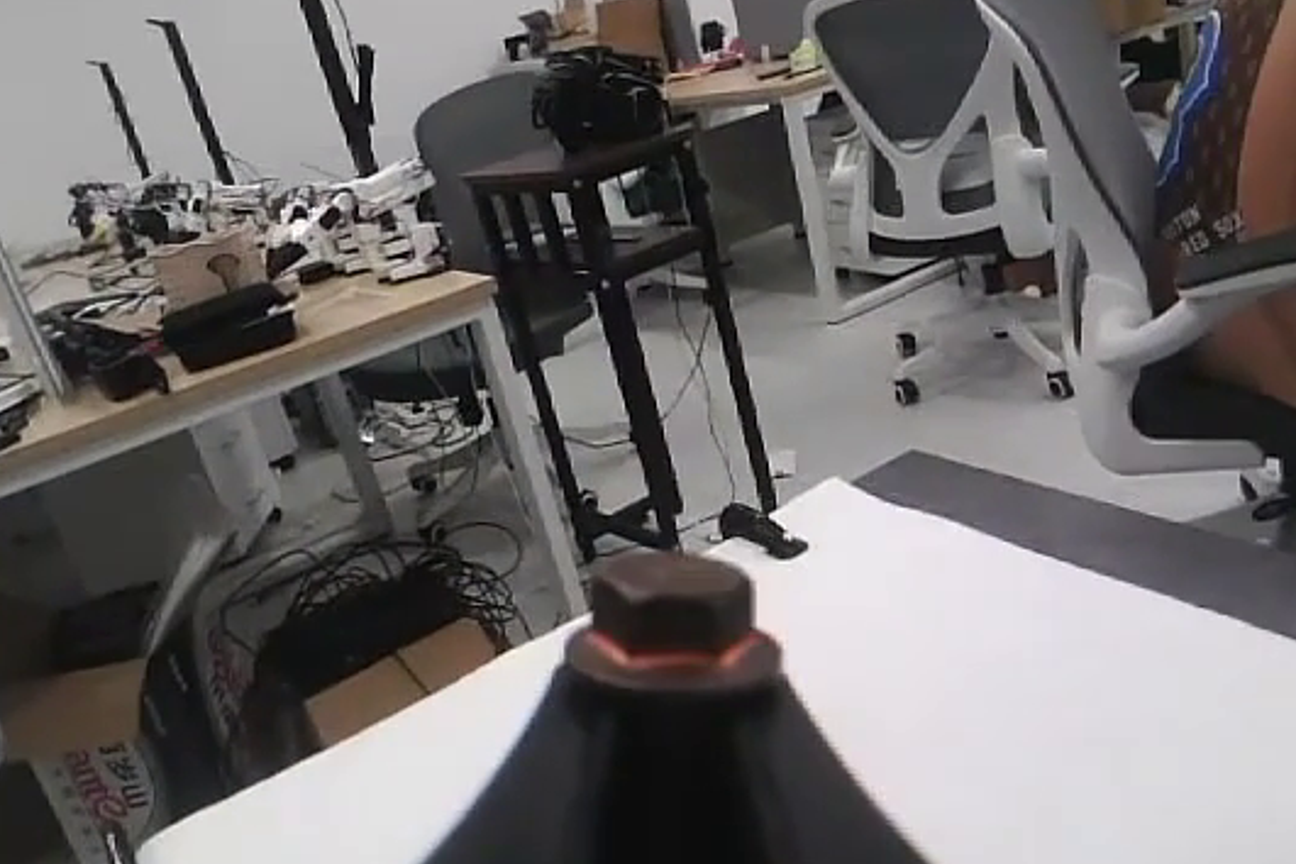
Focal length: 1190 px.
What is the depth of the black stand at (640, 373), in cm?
226.1
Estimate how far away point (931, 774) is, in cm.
53.1
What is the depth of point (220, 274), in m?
1.855
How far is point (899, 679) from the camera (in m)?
0.605
